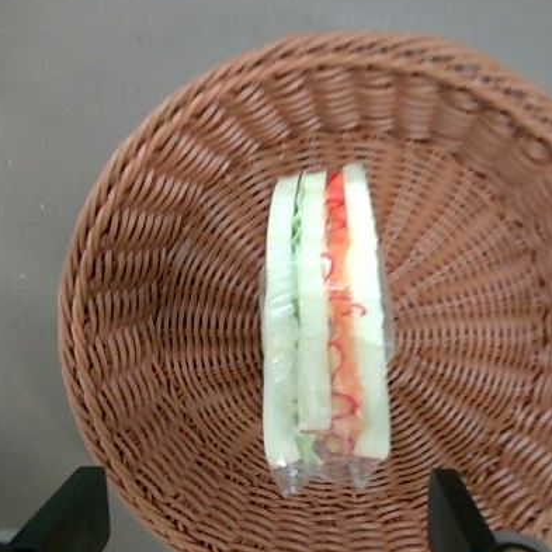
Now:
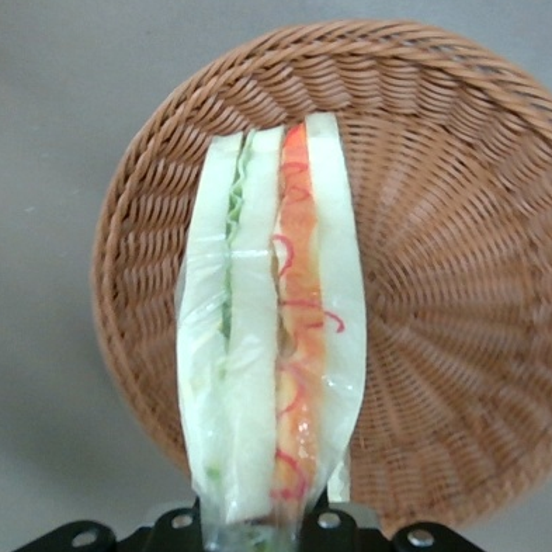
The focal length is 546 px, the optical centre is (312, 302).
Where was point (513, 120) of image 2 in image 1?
[536, 147]
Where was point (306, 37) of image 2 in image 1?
[323, 46]
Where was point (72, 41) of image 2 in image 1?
[50, 40]
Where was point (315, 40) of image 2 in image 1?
[332, 50]
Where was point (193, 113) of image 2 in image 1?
[191, 120]
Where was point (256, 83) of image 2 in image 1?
[263, 93]
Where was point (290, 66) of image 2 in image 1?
[301, 77]
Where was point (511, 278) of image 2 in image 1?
[519, 316]
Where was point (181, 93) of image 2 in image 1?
[181, 97]
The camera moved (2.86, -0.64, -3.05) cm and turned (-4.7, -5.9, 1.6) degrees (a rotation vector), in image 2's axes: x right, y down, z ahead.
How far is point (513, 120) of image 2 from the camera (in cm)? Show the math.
In image 1: (536, 147)
Lens distortion: small
Without the rotation = (536, 147) rotated by (4.7, 5.9, -1.6) degrees = (607, 80)
Parallax in x = 607 - 513 = 94 px
Pixels from centre = 607 - 312 = 295 px
Depth = (focal length · move right - pixels from centre · move ahead) / parallax = (546 · 2.86 - 295 · (-3.05)) / 94 = (1561.56 - (-899.75)) / 94 = 2461.31 / 94 = 26.2 cm
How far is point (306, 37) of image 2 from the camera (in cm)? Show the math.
In image 1: (323, 46)
Lens distortion: small
Without the rotation = (323, 46) rotated by (4.7, 5.9, -1.6) degrees = (373, -14)
Parallax in x = 373 - 306 = 67 px
Pixels from centre = 373 - 312 = 61 px
Depth = (focal length · move right - pixels from centre · move ahead) / parallax = (546 · 2.86 - 61 · (-3.05)) / 67 = (1561.56 - (-186.05)) / 67 = 1747.61 / 67 = 26.1 cm
